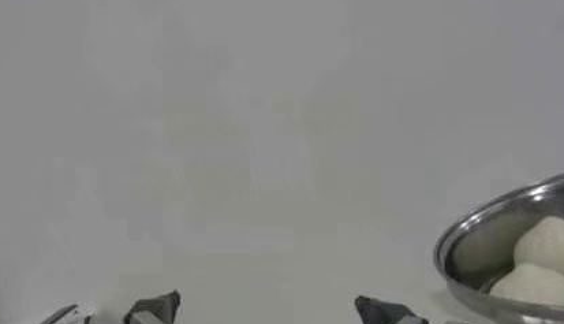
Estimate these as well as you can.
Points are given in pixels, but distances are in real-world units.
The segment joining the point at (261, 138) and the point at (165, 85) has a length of 17.4 cm.
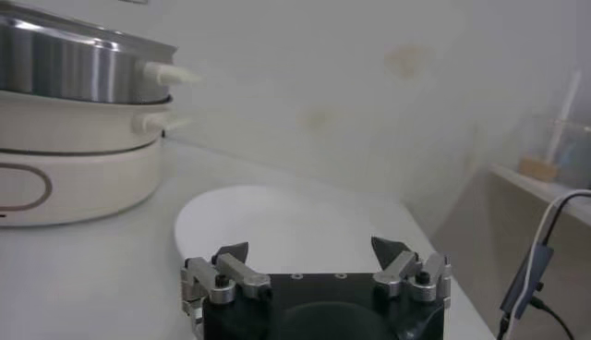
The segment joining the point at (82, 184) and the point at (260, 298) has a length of 30.5 cm.
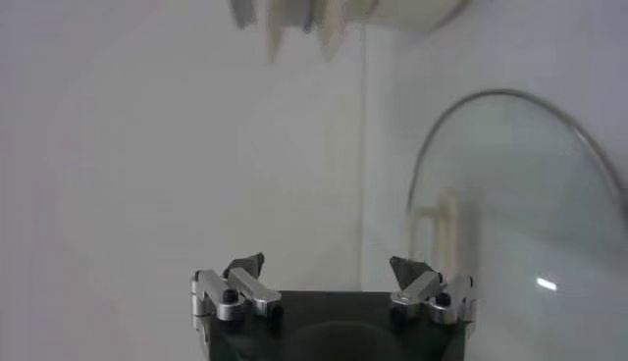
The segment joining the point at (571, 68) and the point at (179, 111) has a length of 61.5 cm.
